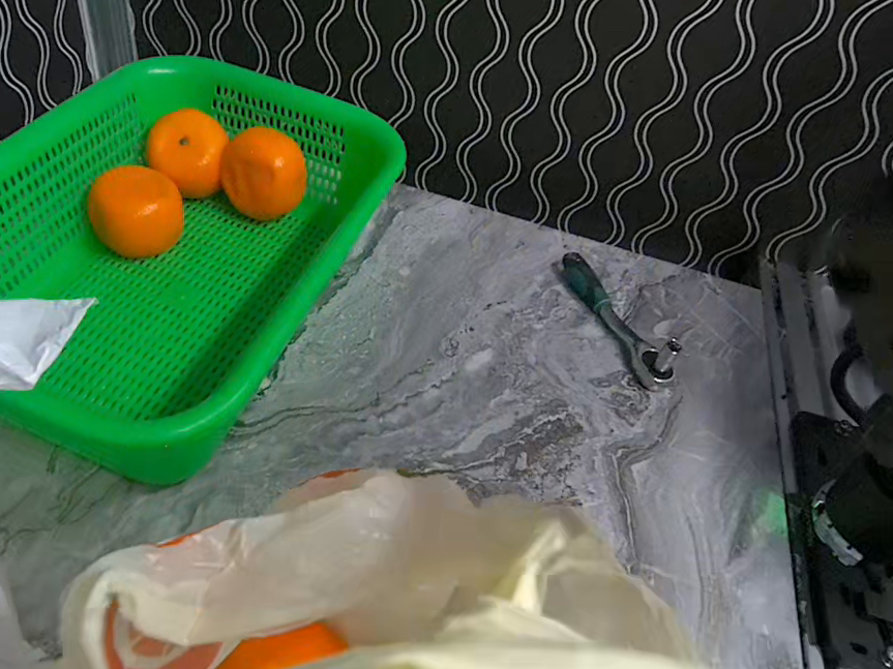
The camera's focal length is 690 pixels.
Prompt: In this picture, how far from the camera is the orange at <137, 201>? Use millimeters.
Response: 569 mm

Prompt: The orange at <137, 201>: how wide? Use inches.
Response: 3.0 in

